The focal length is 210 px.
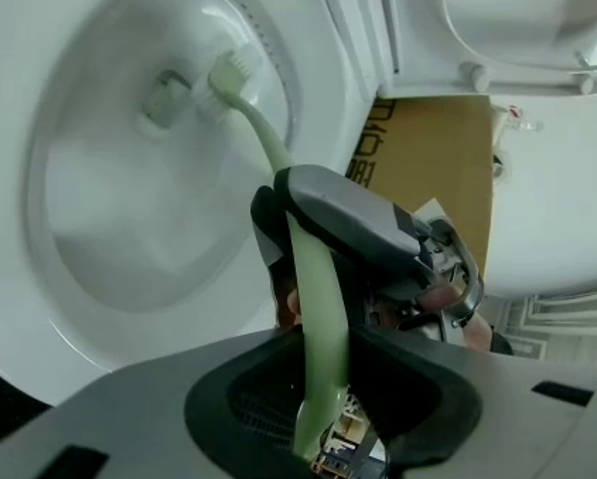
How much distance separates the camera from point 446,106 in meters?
0.315

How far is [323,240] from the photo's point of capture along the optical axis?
106mm

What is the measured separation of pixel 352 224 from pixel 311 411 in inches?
3.62

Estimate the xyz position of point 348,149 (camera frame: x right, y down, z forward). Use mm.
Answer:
(75, -138, 304)

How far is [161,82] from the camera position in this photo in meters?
0.303

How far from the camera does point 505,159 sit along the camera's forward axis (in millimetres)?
305

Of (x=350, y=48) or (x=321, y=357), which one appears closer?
(x=321, y=357)

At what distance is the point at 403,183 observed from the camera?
0.319 meters

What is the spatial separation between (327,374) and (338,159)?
0.897 feet

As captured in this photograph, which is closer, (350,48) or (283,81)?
(350,48)

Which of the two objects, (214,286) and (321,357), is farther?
(214,286)

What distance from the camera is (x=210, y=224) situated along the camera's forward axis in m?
0.324

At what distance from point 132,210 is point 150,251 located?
0.065 m

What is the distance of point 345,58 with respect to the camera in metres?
0.229

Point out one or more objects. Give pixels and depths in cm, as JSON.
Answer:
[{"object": "handle", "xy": [314, 335], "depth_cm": 9.3}]

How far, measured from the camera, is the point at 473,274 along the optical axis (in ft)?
0.430

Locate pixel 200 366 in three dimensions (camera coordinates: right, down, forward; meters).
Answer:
(-0.035, 0.044, 0.068)

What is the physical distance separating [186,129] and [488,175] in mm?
536
